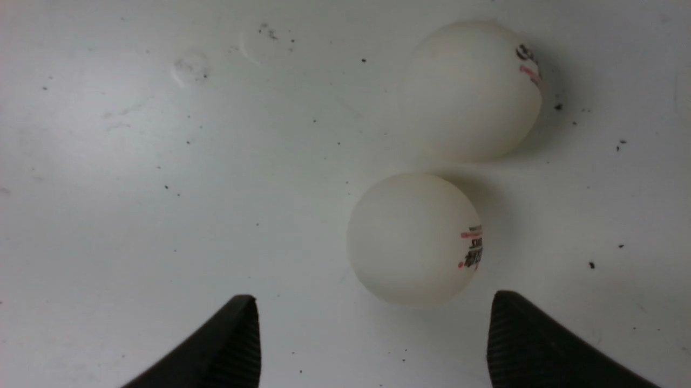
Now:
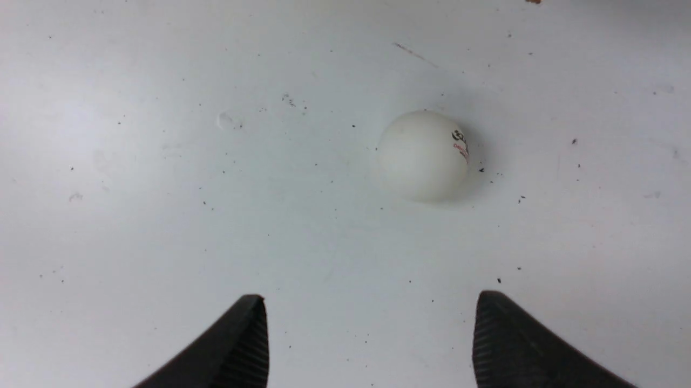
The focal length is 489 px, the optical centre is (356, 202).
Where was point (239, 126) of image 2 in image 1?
[204, 76]
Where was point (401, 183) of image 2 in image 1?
[440, 137]
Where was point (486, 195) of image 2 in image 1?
[566, 144]
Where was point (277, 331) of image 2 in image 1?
[283, 354]
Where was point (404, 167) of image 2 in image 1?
[442, 111]
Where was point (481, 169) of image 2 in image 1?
[558, 105]
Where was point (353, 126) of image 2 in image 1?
[363, 60]
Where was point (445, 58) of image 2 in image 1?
out of view
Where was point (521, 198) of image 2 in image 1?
[621, 144]
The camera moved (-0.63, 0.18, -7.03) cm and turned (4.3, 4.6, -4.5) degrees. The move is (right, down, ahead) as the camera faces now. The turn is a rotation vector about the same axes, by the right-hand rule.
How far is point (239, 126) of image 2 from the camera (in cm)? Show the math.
Same point in image 1: (204, 76)
Lens distortion: small
With the camera's turn undone = (204, 76) rotated by (-4.3, -4.6, 4.5) degrees = (172, 98)
Parallax in x = 172 - 239 = -67 px
Pixels from centre = 172 - 356 = -184 px
Depth = (focal length * move right - pixels from centre * move ahead) / parallax = (489 * (-0.63) - (-184) * (-7.03)) / (-67) = (-308.07 - 1293.52) / (-67) = -1601.59 / (-67) = 23.9 cm
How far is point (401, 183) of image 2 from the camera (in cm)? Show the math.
Same point in image 1: (440, 137)
Lens distortion: small
With the camera's turn undone = (440, 137) rotated by (-4.3, -4.6, 4.5) degrees = (403, 180)
Parallax in y = 180 - 183 = -3 px, too small to triangulate
Estimated depth: about 21.1 cm
